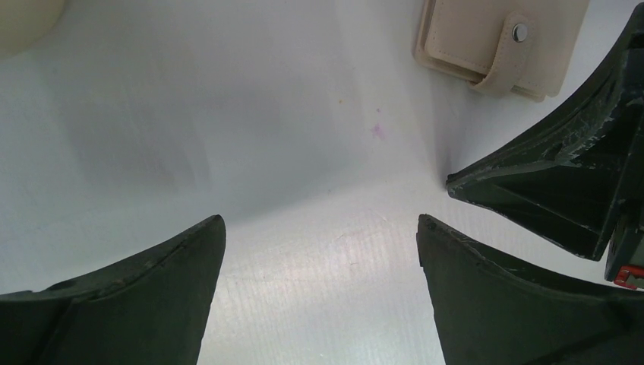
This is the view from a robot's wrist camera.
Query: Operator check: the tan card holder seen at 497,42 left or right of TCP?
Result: right
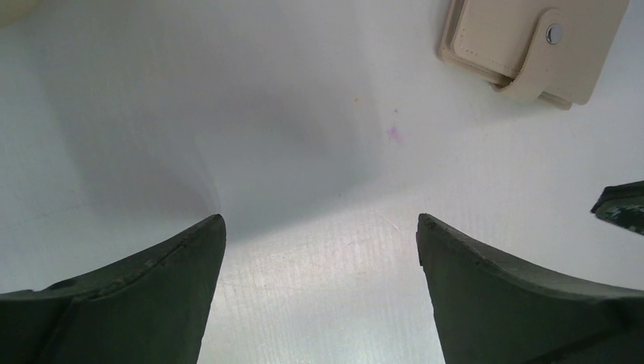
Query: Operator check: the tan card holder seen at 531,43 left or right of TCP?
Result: right
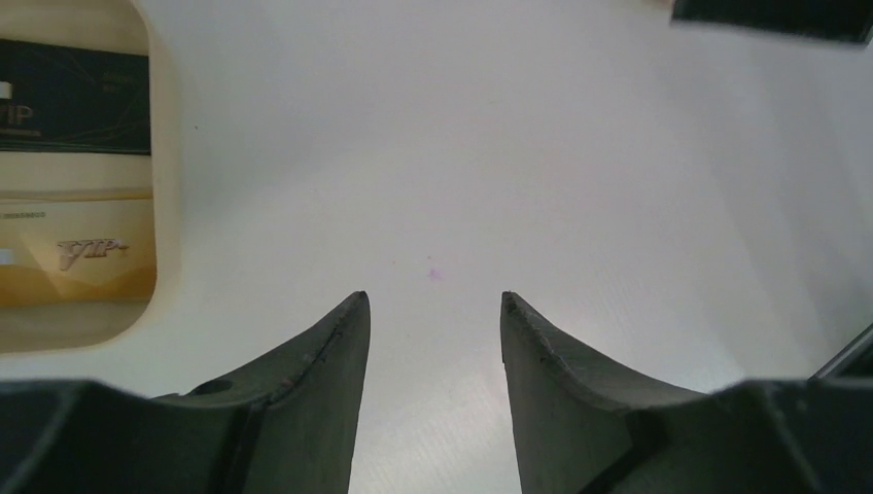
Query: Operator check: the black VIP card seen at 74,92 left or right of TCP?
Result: left
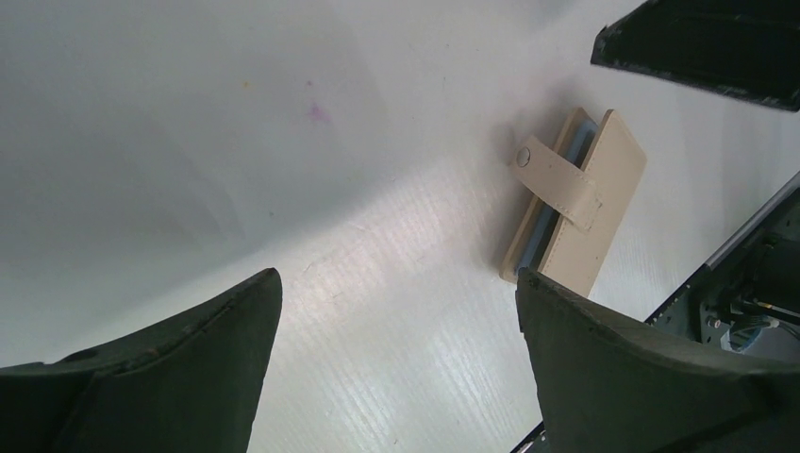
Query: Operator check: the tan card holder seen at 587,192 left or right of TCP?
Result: right
